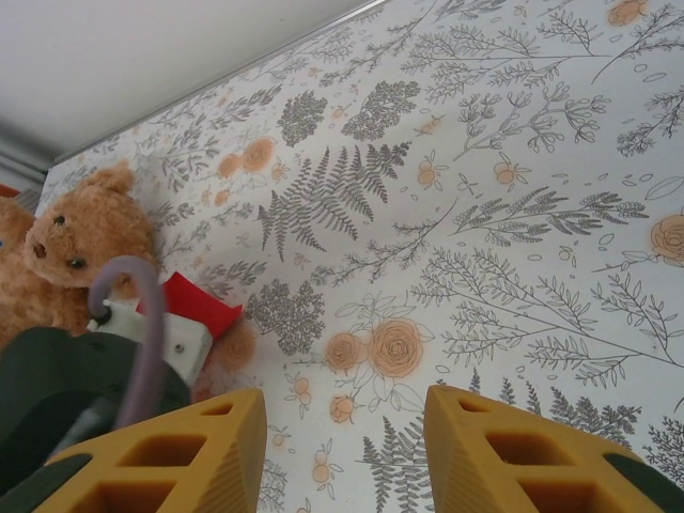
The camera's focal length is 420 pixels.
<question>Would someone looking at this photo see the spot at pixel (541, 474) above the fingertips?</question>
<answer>no</answer>
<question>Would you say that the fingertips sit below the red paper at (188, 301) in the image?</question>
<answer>yes</answer>
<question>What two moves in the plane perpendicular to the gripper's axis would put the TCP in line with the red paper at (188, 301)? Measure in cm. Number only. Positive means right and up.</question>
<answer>[-13.2, -12.2]</answer>
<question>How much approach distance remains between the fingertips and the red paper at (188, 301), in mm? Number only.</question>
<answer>236</answer>
